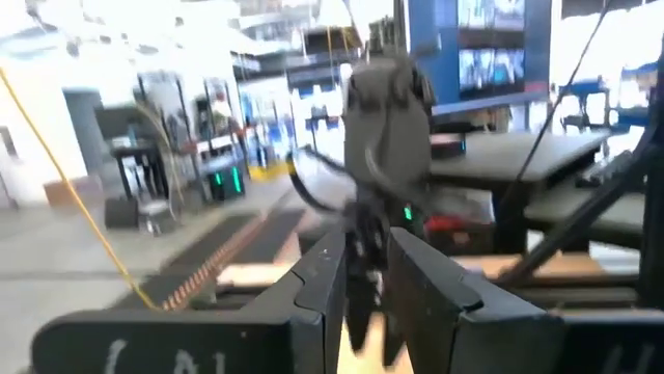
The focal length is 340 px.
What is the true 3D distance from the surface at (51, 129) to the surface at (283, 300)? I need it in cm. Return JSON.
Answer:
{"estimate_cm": 599.3}
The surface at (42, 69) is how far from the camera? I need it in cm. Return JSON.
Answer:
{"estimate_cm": 430.7}
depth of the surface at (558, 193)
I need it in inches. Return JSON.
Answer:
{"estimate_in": 30.6}
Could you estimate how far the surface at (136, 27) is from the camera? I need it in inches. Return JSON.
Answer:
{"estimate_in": 175.3}
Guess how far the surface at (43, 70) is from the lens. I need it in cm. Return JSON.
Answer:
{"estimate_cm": 431.5}
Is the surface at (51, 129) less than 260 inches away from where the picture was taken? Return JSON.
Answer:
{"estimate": true}
